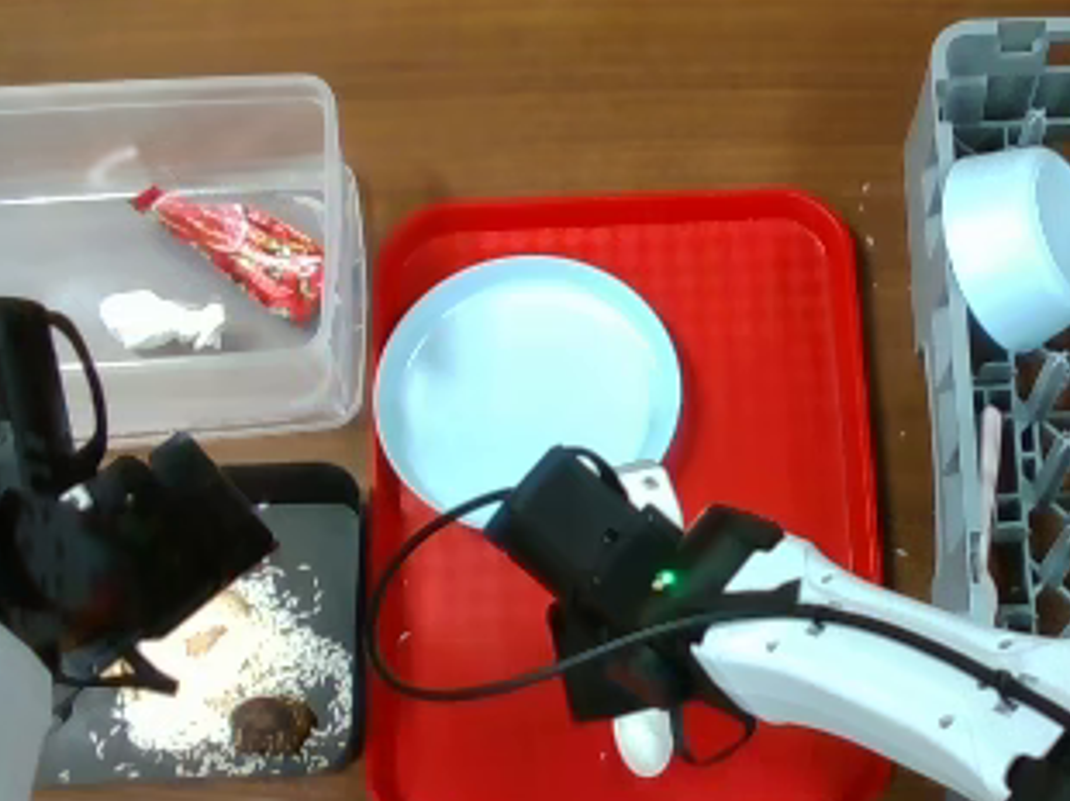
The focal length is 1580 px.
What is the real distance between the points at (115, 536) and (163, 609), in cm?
4.6
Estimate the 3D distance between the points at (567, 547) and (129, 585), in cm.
18.1
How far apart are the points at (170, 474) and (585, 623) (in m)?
0.22
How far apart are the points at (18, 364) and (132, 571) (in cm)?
10.0
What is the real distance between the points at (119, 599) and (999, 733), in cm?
34.7
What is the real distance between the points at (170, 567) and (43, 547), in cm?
16.0
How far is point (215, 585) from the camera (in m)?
0.67
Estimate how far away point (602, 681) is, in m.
0.81
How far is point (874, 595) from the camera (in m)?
0.58
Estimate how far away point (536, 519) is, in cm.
69.1
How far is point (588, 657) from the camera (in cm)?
81.2
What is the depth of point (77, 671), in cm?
66.3
